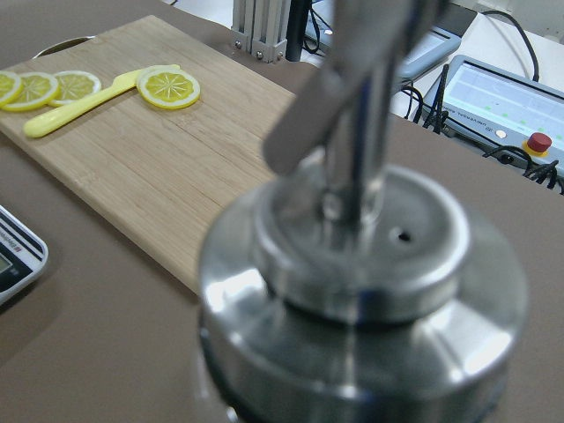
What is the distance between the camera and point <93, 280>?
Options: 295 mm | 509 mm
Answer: 295 mm
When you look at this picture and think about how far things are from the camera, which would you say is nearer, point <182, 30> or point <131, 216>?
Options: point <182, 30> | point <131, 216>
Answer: point <131, 216>
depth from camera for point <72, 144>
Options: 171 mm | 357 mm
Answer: 357 mm
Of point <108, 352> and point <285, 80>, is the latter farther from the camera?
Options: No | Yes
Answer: Yes
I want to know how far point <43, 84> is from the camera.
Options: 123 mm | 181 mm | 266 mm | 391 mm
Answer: 391 mm
